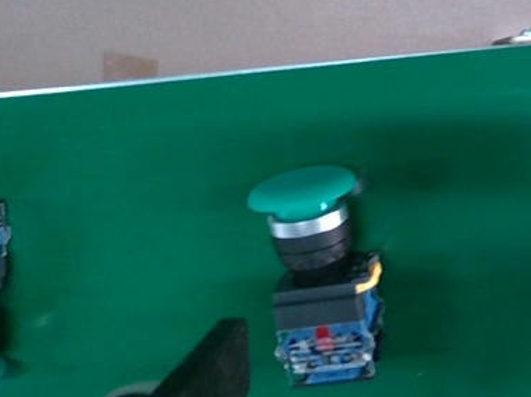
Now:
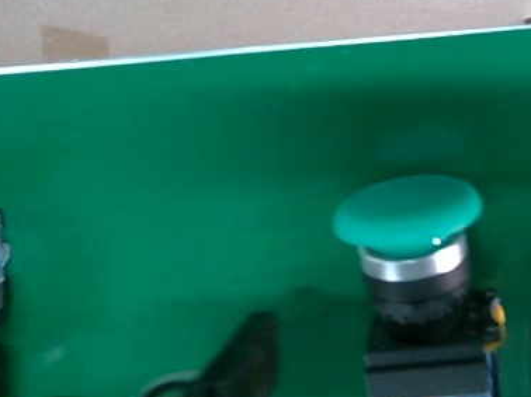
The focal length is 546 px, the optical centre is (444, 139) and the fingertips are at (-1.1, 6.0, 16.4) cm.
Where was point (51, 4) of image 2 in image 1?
[112, 34]
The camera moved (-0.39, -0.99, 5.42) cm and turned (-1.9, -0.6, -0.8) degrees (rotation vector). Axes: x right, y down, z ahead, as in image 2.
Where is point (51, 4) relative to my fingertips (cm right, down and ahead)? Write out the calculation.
Same point in image 1: (112, 34)
Lens distortion: small
With the camera's turn undone = (112, 34) rotated by (1.9, 0.6, 0.8) degrees = (119, 11)
Disparity in x = 119 − 51 = 68 px
Pixels from centre = 119 − 444 = -325 px
Depth = (focal length × move right − pixels from centre × move ahead) / disparity = (546 × (-0.39) − (-325) × 5.42) / 68 = (-212.94 − (-1761.5)) / 68 = 1548.56 / 68 = 22.8 cm
Right of the camera ≈ -16.7 cm
Down from the camera ≈ -5.7 cm
From the fingertips = (right, down, depth) − fingertips = (-16.7, -5.7, 22.8) − (-1.1, 6.0, 16.4) = (-15.6, -11.7, 6.4) cm
Between the fingers? no
